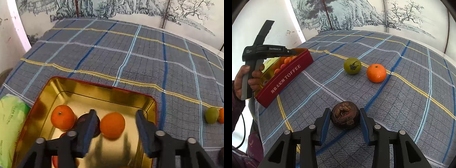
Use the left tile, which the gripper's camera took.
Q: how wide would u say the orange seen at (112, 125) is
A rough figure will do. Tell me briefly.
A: 37 mm
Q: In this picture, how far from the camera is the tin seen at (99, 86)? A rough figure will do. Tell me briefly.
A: 163 mm from the camera.
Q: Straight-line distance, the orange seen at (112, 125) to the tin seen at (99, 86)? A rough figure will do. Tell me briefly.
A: My estimate is 60 mm.
